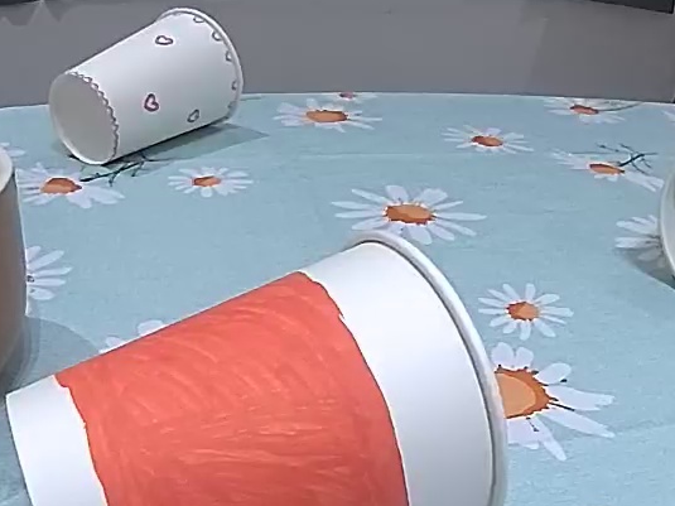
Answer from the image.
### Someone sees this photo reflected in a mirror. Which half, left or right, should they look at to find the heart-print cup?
right

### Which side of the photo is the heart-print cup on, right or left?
left

